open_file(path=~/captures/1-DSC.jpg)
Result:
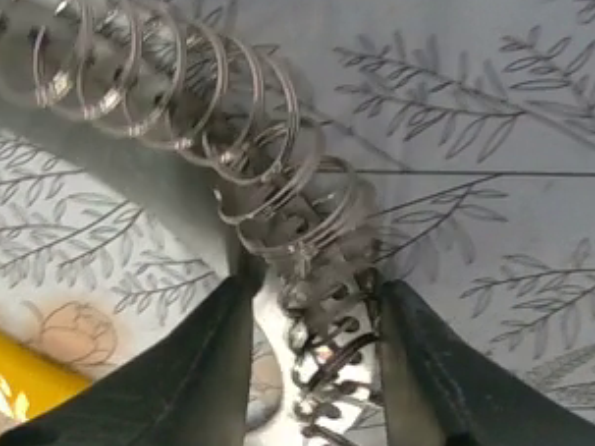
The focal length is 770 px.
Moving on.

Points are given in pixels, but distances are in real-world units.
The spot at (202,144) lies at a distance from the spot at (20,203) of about 4.3 cm.
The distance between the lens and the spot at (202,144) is 13.7 cm.
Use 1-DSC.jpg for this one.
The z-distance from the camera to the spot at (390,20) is 12.5 cm.
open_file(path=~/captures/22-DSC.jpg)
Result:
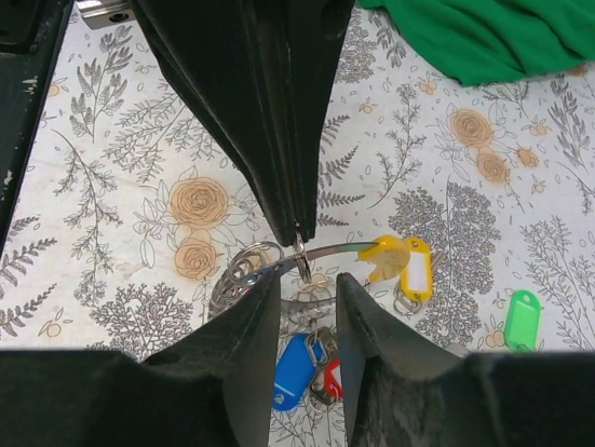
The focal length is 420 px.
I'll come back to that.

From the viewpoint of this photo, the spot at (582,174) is 35.9 cm away.
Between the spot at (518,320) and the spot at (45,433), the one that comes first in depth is the spot at (45,433).
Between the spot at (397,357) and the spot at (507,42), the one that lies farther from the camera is the spot at (507,42).
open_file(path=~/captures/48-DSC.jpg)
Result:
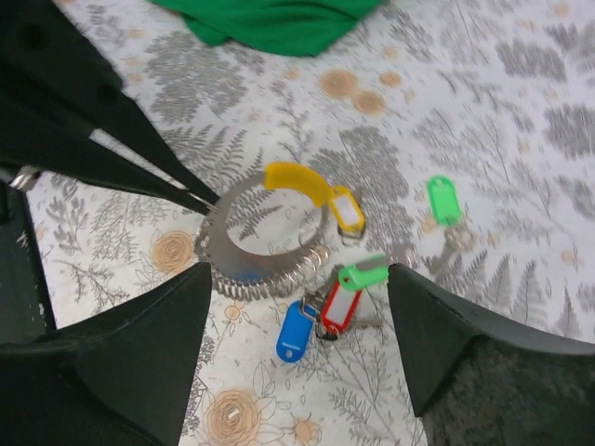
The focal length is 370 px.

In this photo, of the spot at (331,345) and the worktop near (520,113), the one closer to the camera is the spot at (331,345).
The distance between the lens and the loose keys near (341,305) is 28.6 cm.
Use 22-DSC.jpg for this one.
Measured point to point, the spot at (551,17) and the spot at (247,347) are 41.9 cm apart.
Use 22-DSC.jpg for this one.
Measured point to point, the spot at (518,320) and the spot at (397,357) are 25.6 cm apart.
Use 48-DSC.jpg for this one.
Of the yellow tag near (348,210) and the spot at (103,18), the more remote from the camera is the spot at (103,18).
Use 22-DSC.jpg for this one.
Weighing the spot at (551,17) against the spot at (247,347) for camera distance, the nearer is the spot at (247,347).
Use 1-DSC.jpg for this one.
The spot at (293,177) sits 13.7 cm from the camera.
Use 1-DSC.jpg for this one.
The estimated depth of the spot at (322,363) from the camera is 15.8 cm.
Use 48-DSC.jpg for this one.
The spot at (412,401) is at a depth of 11.7 cm.
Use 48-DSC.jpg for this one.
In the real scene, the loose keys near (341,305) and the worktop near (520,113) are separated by 25.5 cm, point to point.
